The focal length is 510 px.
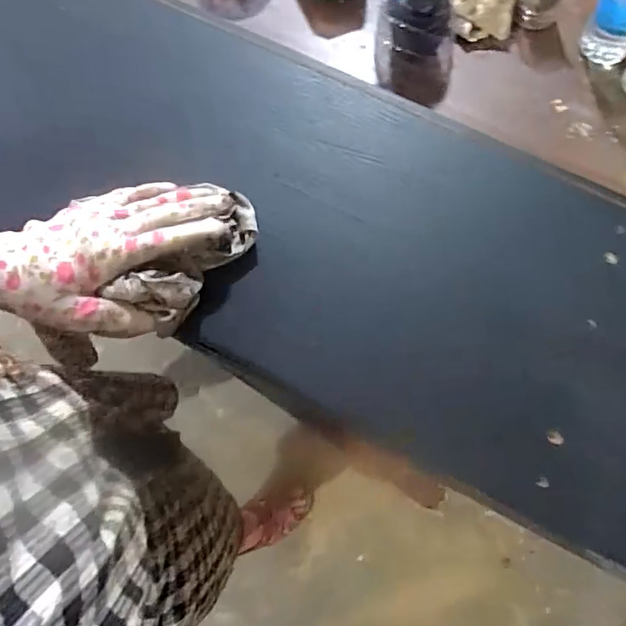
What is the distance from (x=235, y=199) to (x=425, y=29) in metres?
0.333

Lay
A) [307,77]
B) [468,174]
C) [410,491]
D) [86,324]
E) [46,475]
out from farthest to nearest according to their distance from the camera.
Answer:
[410,491] → [307,77] → [468,174] → [86,324] → [46,475]

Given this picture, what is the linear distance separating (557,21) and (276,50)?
1.265 ft

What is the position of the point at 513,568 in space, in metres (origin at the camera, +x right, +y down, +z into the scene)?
(0.450, 0.540, 1.174)

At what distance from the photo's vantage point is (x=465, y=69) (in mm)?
593

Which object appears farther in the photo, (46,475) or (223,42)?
(223,42)

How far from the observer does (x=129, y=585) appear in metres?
0.323

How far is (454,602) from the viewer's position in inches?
46.75

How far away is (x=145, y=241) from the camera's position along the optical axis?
384mm

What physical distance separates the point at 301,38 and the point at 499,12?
0.845 ft

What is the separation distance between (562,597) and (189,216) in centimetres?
123.6

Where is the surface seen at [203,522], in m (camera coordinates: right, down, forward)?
(-0.113, 0.222, 0.645)

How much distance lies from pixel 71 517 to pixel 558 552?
47.77 inches

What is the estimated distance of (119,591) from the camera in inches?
12.20

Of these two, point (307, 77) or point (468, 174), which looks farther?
point (307, 77)

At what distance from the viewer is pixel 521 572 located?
46.12 inches

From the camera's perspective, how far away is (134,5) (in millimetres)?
503

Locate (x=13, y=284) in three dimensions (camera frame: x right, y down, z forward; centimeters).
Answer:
(-19.2, -2.5, 36.8)

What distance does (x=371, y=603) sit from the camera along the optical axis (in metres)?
1.223

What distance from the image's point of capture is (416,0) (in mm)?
534

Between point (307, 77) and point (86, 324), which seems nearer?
point (86, 324)

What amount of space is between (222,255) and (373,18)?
0.405 meters

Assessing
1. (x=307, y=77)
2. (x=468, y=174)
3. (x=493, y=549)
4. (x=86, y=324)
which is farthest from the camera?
(x=493, y=549)
